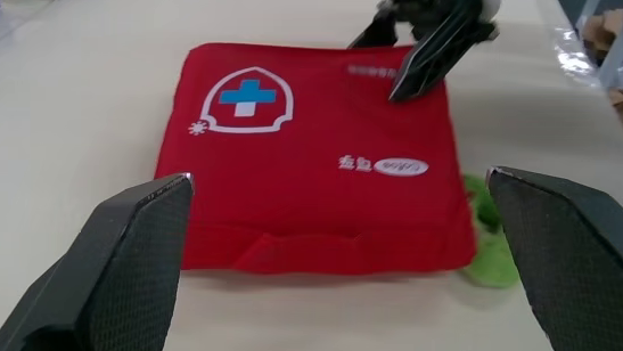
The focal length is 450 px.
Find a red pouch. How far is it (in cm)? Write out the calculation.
Pixel: (320, 176)
Opposite edges: (160, 157), (457, 161)
Size in pixels = sqrt((457 - 160)**2 + (161 - 157)**2) = 297 px
Real size ~ 16.4 cm
Distance from the camera = focal length * real size / size in pixels = 450 * 16.4 / 297 = 24.8 cm
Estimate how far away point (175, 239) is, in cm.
9.0
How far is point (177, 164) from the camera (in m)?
0.241
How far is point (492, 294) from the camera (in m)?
0.242
